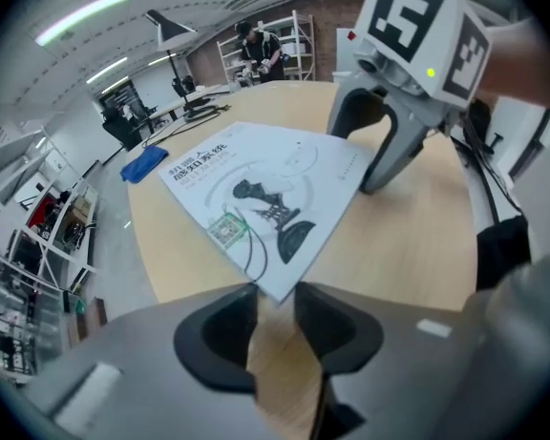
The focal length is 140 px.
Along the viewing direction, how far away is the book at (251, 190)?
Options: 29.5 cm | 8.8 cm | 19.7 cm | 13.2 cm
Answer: 13.2 cm
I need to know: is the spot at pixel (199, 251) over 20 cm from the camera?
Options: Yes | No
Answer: No
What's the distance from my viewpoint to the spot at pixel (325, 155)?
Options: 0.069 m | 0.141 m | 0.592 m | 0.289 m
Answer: 0.141 m
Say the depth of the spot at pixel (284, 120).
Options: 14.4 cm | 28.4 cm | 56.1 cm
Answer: 28.4 cm
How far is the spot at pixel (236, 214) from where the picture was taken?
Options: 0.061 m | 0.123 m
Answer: 0.123 m
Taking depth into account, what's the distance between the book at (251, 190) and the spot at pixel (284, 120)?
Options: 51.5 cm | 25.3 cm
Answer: 25.3 cm
